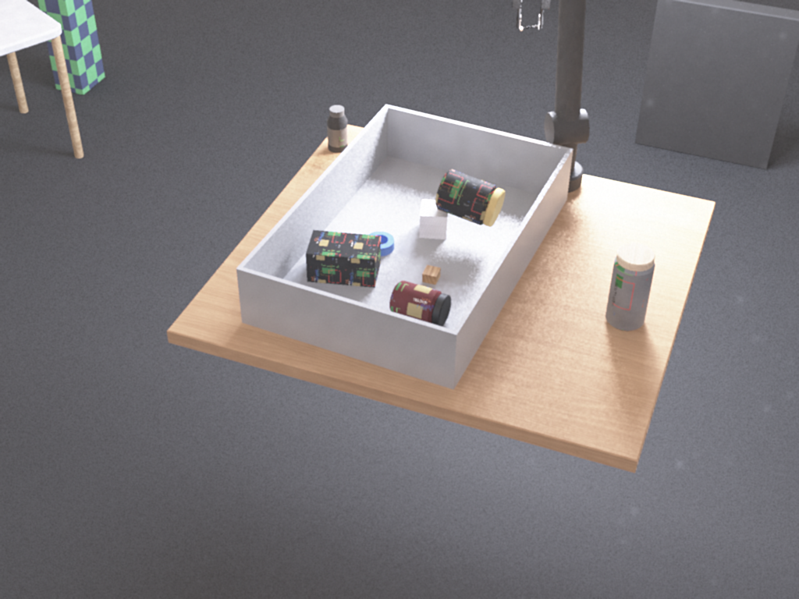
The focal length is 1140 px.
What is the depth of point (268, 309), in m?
1.947
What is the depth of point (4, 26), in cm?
345.4
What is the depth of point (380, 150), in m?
2.359
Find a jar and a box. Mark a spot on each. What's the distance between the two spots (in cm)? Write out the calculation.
Jar: at (630, 286), depth ≈ 191.7 cm
Box: at (343, 258), depth ≈ 203.4 cm
Difference across the image ≈ 49.1 cm
Depth difference = 203.4 - 191.7 = 11.7 cm
Distance = sqrt(difference across the image^2 + depth difference^2) = sqrt(49.1^2 + 11.7^2) = 50.5 cm
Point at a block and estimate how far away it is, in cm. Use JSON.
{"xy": [431, 274], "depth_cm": 206.8}
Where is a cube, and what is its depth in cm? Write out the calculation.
Location: (432, 221)
Edge pixels: (432, 237), (435, 203)
Apparent span = sqrt((435 - 432)^2 + (237 - 203)^2) = 34 px
Physical span ≈ 6.5 cm
Depth = focal length * physical span / apparent span = 1140 * 6.5 / 34 = 217.9 cm
